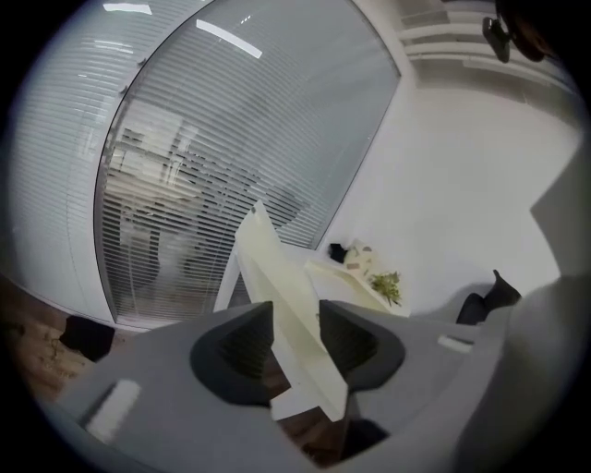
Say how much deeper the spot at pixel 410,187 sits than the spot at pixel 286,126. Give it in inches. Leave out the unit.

11

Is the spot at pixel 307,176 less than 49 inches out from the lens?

yes

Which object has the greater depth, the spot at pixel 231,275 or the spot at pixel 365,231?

spot at pixel 365,231

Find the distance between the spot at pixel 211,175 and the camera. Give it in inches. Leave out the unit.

17

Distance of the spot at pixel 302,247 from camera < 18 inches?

no

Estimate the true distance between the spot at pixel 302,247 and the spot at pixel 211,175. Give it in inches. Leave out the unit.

24

